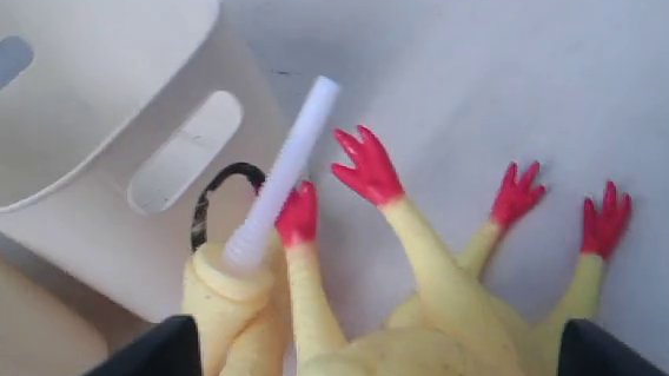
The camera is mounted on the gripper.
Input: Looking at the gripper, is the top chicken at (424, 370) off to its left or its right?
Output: right
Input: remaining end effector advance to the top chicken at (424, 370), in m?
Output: ~0.039 m
